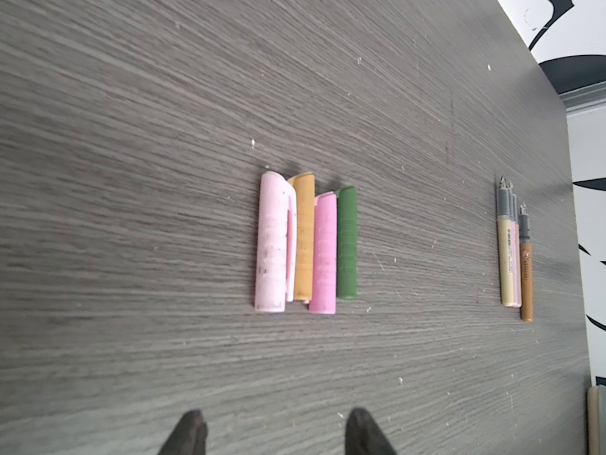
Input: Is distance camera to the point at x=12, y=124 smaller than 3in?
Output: no
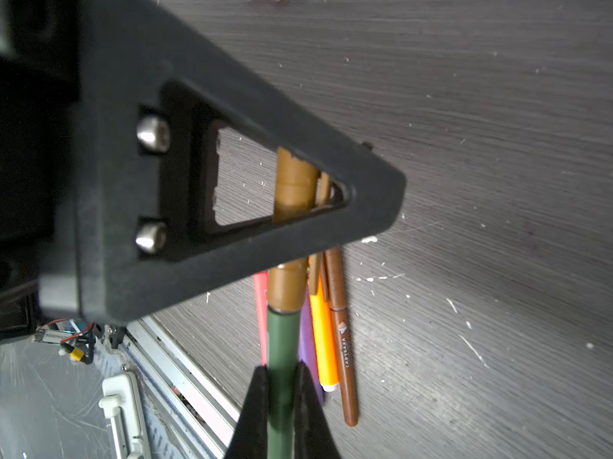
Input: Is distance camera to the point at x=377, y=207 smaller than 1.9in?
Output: no
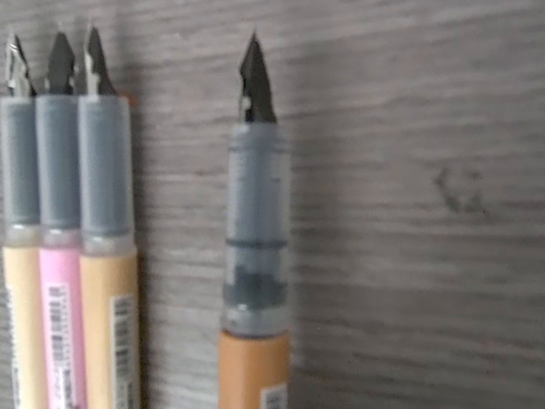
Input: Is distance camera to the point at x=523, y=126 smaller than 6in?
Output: yes
